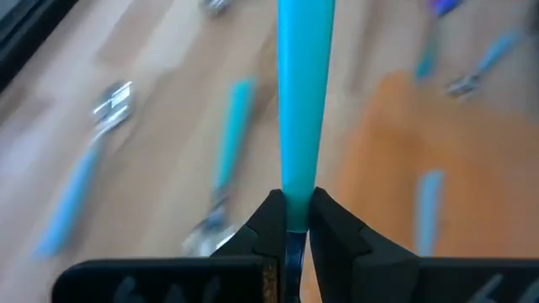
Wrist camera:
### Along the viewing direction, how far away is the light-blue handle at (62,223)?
About 22.5 cm.

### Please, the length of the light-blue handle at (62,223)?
About 10.7 cm.

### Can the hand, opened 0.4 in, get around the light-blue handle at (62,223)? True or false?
False.

